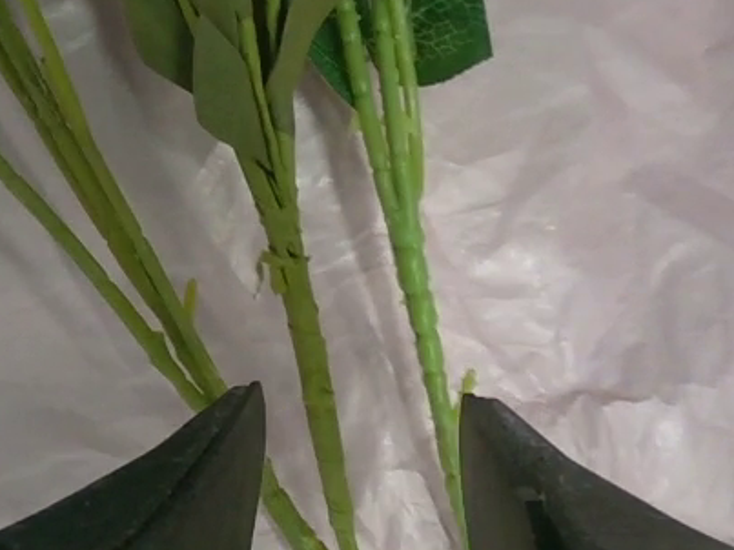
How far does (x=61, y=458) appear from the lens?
16.9cm

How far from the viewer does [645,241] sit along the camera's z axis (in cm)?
21.0

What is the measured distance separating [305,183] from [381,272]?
28 millimetres

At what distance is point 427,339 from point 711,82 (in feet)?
0.381

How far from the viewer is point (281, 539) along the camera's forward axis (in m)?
0.183

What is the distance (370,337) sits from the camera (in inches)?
7.42

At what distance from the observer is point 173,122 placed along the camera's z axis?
6.90 inches

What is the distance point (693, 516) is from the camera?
8.38 inches

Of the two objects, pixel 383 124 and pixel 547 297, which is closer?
pixel 383 124

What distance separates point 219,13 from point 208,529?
0.264 ft

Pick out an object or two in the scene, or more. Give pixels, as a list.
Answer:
- stems [308,328]

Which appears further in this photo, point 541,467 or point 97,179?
point 97,179

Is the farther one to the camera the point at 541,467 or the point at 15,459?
the point at 15,459

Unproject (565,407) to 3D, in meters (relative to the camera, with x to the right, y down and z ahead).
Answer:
(0.052, 0.035, 0.203)

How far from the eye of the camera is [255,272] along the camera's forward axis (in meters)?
0.181

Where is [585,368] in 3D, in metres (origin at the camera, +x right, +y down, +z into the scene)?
(0.057, 0.025, 0.204)

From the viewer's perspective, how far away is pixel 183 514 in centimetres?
8.9

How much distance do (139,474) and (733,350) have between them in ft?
0.565
